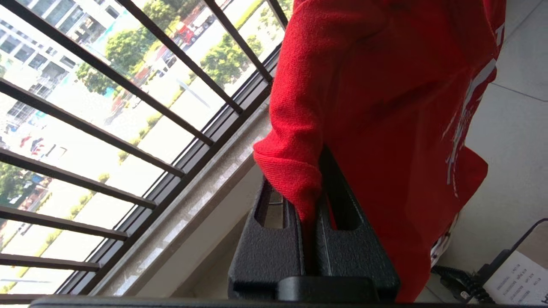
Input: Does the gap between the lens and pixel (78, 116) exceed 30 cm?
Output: yes
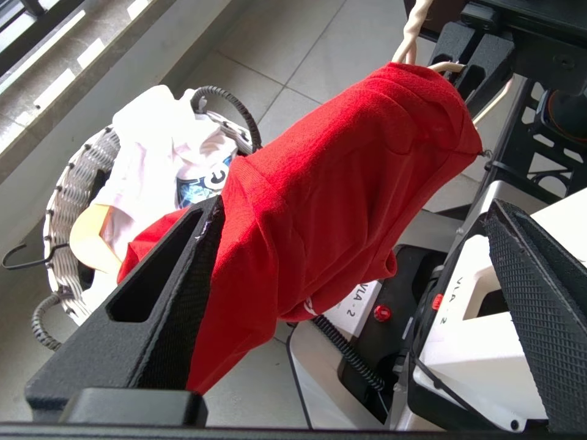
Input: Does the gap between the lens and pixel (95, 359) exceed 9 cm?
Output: no
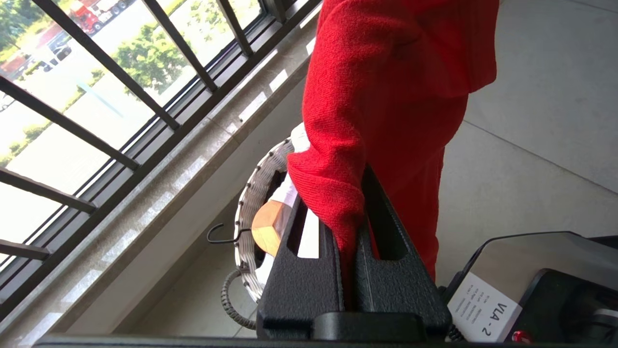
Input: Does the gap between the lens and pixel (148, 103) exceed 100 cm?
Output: no
